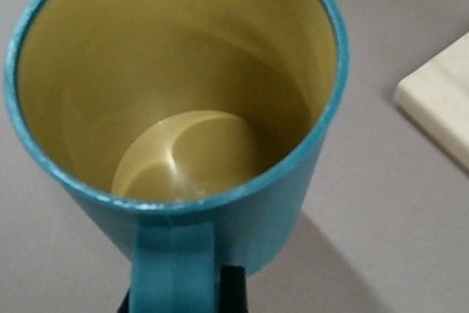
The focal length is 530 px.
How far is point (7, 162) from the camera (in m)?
0.28
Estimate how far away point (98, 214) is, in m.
0.12
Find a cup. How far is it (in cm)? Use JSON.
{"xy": [177, 63], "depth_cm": 17.3}
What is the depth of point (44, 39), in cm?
13.3
